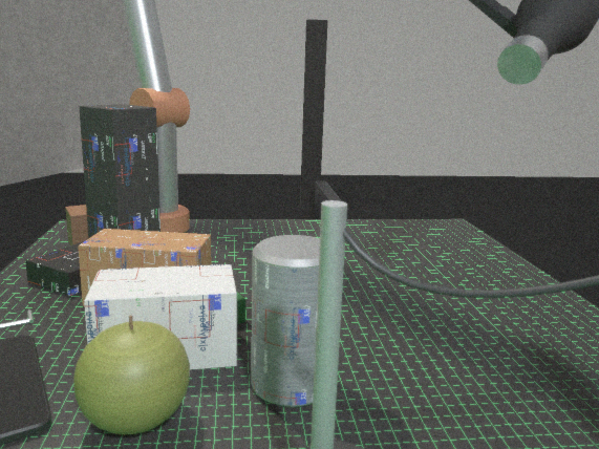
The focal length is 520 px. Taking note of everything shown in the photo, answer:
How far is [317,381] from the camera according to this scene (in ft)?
0.89

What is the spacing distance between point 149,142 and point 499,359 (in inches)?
18.91

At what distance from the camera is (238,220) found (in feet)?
2.92

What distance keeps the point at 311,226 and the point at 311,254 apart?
1.613 ft

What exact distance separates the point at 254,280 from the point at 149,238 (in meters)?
0.22

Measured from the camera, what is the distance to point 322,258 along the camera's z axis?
251mm

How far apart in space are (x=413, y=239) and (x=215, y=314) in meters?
0.46

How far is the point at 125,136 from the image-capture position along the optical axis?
2.079 ft

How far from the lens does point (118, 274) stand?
0.47m

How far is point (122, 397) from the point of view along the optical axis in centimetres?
33.9

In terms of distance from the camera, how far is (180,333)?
43.9cm

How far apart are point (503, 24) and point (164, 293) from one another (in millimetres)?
378

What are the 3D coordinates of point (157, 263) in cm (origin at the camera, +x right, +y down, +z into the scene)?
(-14.8, 4.1, 53.9)

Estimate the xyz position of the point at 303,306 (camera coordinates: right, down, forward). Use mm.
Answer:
(3, 60, 379)

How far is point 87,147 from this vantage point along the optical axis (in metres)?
0.66

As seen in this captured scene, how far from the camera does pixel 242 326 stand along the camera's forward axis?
0.53 meters

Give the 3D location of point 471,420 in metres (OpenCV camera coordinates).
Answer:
(0.131, 0.149, 0.400)

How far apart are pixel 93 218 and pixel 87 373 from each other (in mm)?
376
